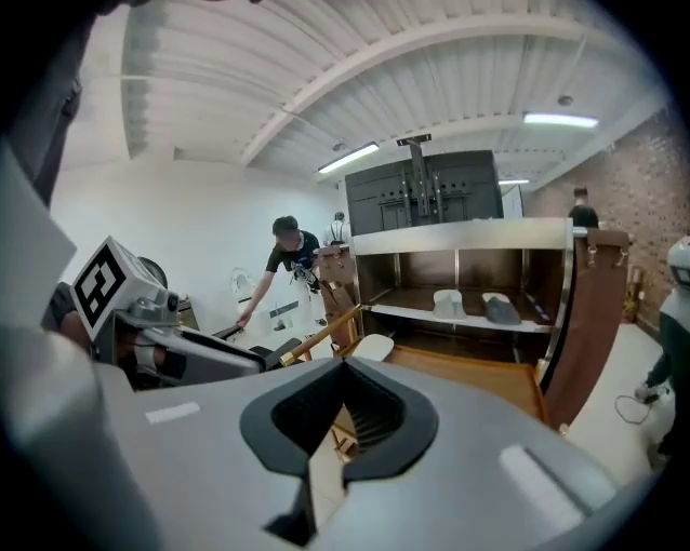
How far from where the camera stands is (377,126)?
2.215 metres

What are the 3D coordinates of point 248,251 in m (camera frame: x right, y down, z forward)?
(-1.537, -0.386, 2.367)

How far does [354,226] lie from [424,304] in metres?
0.954

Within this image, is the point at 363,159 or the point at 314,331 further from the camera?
the point at 363,159

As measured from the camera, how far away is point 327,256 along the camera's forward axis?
80.4 centimetres

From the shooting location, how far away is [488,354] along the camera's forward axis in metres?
0.604

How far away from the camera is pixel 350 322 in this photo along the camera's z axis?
0.628m

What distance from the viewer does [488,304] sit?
1.452 feet

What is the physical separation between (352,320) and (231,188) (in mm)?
2904

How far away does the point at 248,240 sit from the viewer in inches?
93.50

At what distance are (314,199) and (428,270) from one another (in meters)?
3.240

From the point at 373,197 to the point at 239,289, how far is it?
2.112 m

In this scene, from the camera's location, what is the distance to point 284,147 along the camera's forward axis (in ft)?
7.484

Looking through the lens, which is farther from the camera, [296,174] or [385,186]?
[296,174]

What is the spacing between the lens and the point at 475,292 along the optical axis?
65.8 cm

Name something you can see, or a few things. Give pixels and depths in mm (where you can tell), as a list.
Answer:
- dark slipper (501, 309)
- white slipper (447, 303): 508 mm

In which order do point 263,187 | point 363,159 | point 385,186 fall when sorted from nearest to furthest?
1. point 385,186
2. point 263,187
3. point 363,159

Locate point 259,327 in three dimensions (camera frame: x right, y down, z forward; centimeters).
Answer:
(-115.7, 70.6, 200.2)
